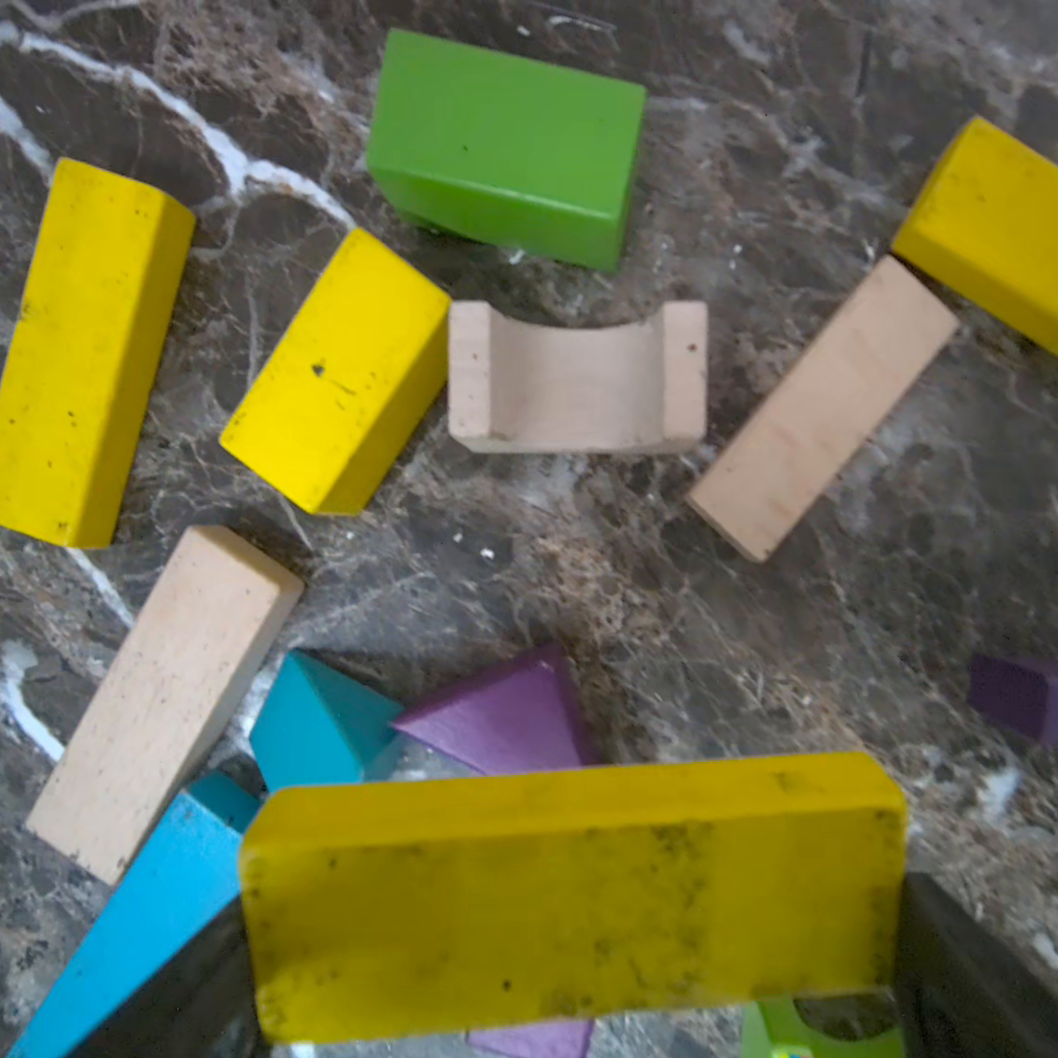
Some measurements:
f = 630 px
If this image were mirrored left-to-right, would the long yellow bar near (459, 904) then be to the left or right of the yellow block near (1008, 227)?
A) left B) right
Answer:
B) right
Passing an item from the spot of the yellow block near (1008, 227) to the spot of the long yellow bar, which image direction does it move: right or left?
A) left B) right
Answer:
A) left
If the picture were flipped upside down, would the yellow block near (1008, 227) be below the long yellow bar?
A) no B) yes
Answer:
B) yes
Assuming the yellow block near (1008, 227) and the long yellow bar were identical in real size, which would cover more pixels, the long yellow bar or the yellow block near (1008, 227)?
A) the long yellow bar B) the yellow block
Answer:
A) the long yellow bar
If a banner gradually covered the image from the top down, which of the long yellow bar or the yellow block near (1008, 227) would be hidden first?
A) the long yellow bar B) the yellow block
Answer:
B) the yellow block
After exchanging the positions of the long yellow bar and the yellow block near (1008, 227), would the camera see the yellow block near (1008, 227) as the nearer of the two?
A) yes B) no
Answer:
A) yes
